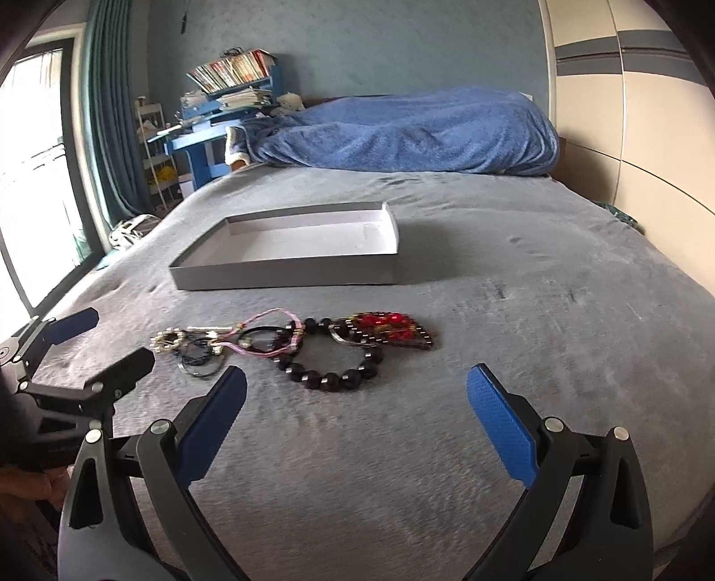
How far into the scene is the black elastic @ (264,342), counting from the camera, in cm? about 23.7 cm
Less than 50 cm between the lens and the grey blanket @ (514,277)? yes
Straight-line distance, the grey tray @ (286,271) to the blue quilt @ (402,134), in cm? about 89.3 cm
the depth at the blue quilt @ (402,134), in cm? about 91.8 cm
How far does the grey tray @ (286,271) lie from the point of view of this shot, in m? about 0.293 m
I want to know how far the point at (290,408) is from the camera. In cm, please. about 17.9 cm
